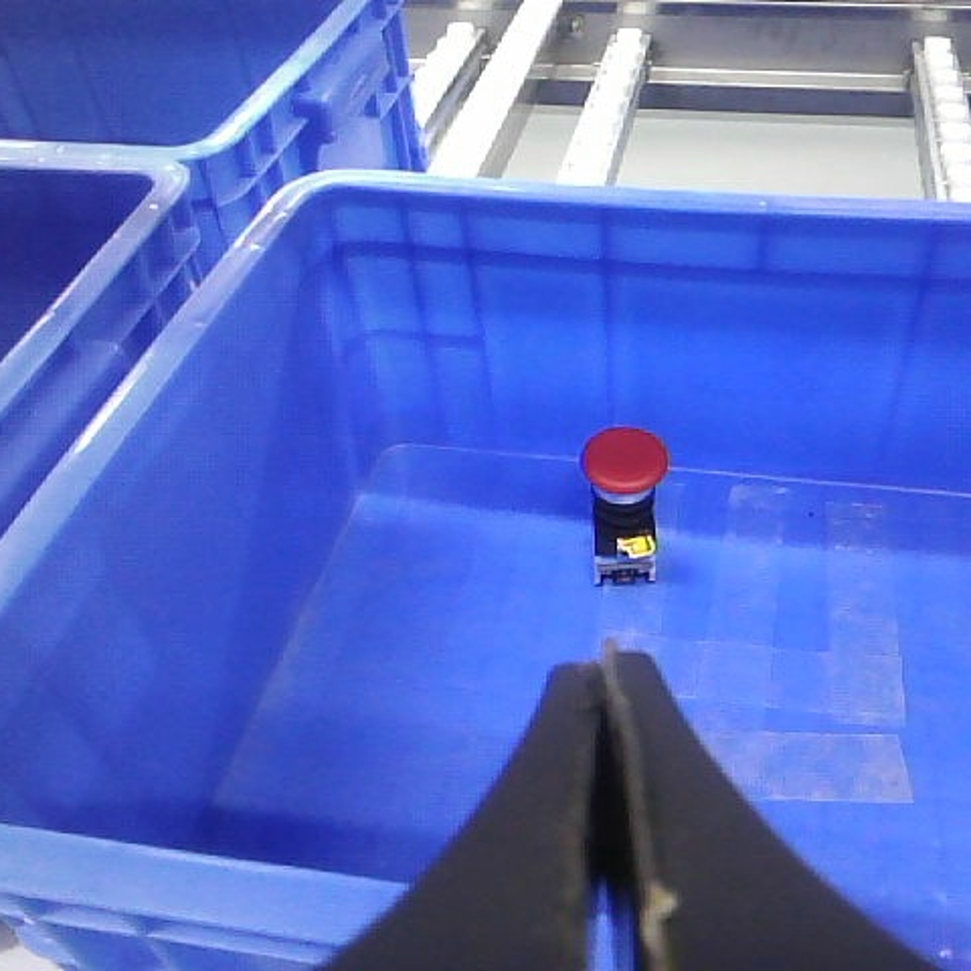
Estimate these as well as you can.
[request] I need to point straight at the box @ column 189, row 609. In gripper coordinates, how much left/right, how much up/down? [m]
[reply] 0.15 m left, then 0.11 m down
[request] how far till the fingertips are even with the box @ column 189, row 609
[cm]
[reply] 23 cm
